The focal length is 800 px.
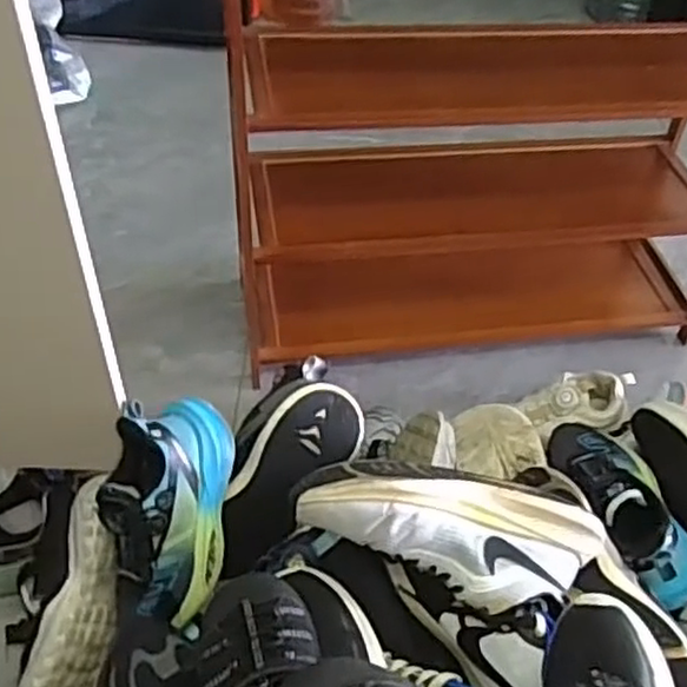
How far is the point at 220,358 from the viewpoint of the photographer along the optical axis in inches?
45.26

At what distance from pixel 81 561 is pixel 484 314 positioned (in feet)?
2.137

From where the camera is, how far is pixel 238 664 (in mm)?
612

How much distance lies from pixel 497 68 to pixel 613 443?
1.611 feet

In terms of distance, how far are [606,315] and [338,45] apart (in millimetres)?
551

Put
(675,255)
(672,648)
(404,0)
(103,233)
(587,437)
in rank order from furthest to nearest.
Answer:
(404,0), (675,255), (103,233), (587,437), (672,648)

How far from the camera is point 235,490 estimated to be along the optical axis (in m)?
0.829

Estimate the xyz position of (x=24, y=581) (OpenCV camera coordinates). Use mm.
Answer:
(-314, 235, 819)

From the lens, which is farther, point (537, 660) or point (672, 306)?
point (672, 306)

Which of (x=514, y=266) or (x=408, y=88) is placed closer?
(x=408, y=88)

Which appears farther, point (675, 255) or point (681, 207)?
point (675, 255)

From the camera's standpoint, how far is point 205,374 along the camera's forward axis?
1.129 meters

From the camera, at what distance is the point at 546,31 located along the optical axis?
0.992 m

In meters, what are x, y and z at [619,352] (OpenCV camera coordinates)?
(0.412, 0.014, 1.178)

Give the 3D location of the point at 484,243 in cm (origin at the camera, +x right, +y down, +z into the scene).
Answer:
(20.8, -14.7, 116.2)

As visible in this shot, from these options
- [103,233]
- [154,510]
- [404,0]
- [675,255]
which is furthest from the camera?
[404,0]

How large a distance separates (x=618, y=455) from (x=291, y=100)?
22.76 inches

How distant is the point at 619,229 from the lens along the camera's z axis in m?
1.156

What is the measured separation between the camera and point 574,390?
1026mm

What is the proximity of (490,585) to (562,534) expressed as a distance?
89 mm

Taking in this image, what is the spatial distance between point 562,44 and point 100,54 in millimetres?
1033

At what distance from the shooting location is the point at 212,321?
1.191 m

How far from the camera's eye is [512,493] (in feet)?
2.305
